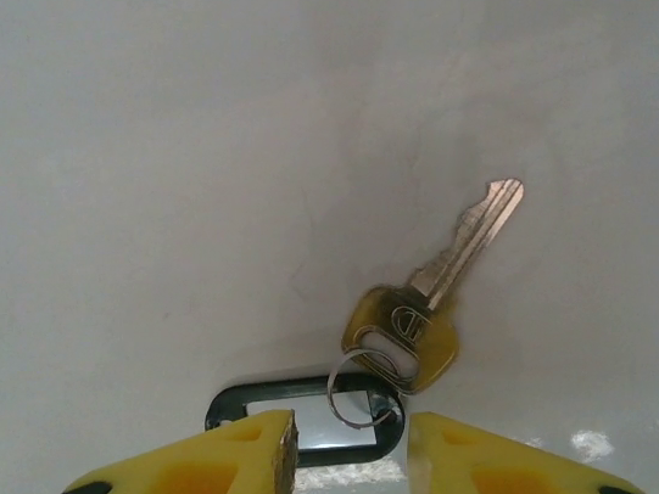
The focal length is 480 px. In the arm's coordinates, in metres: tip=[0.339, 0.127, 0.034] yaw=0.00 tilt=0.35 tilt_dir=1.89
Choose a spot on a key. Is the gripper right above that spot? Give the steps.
Key: pixel (401, 321)
Where the gripper would land: (361, 397)
Gap right in the image ≈ 0.009 m
Gap up in the image ≈ 0.019 m
Image right, in the arm's axes = (cos(yaw), sin(yaw)) = (cos(0.00), sin(0.00)) = (1.000, 0.000)
Image up, in the arm's axes = (-sin(yaw), cos(yaw)) = (0.000, 1.000)
Move = gap right · image right + gap up · image up = 0.009 · (1.000, 0.000) + 0.019 · (0.000, 1.000) = (0.009, 0.019) m
Goal = tip + move = (0.339, 0.127) + (0.009, 0.019) = (0.348, 0.146) m
Length of the move = √(0.009² + 0.019²) = 0.021 m
Lined up (within 0.02 m)? 0.021 ≥ 0.02, so no
